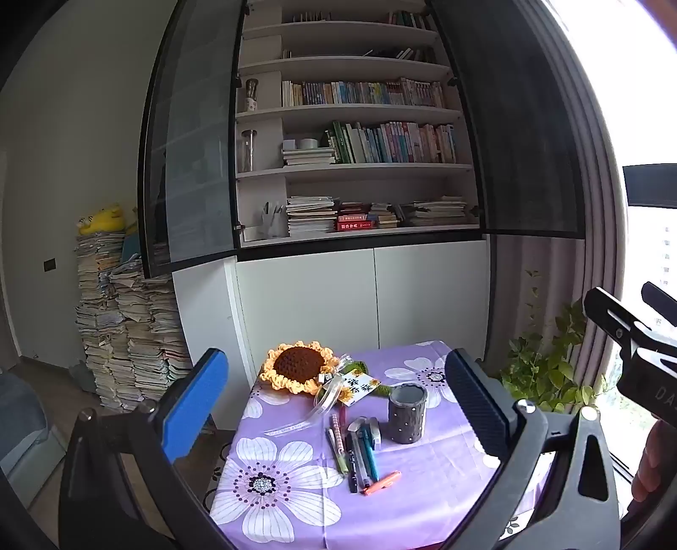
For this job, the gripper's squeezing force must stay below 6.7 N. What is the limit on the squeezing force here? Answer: The squeezing force must stay below 6.7 N.
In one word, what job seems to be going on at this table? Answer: Tidying
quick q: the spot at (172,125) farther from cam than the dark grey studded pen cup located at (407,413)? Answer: Yes
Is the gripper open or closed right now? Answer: The gripper is open.
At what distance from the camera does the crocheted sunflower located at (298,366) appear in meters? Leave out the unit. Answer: 0.604
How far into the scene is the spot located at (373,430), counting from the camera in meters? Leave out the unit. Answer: 0.419
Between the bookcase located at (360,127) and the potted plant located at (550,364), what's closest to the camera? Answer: potted plant
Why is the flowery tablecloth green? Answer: It's purple, not green.
